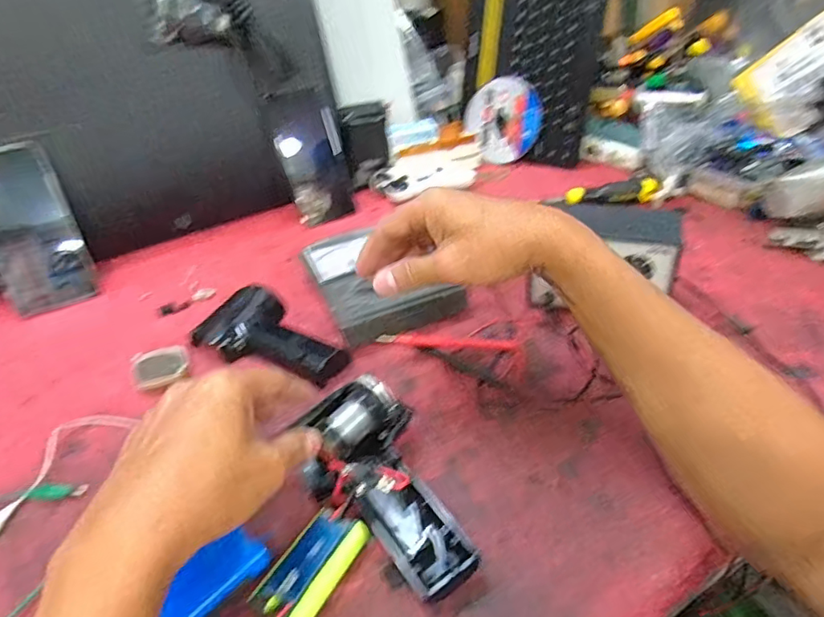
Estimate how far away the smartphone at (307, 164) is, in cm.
67.8
